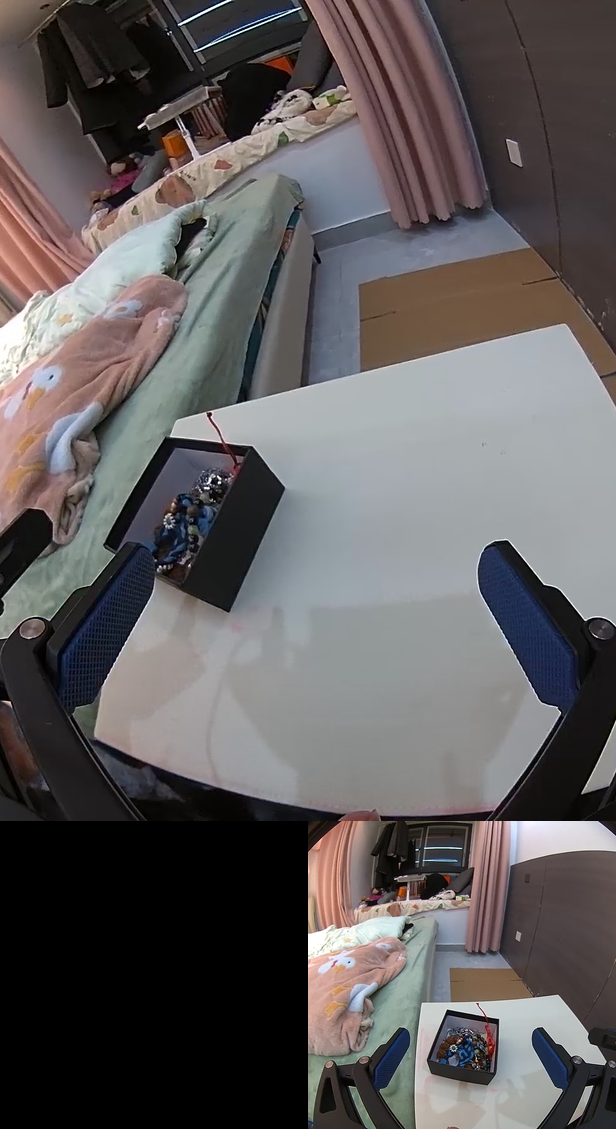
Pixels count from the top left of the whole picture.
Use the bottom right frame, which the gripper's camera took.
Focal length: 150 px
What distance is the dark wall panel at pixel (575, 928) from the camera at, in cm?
About 62.9 cm from the camera.
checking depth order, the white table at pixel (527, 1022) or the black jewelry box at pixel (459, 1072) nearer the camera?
the black jewelry box
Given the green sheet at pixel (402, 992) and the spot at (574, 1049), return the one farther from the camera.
the green sheet at pixel (402, 992)
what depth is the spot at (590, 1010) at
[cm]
Somewhere near 52.6 cm.
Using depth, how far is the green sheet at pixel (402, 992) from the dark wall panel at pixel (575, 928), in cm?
About 92.5 cm, straight-line.
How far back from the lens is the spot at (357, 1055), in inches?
Close to 8.3 in.
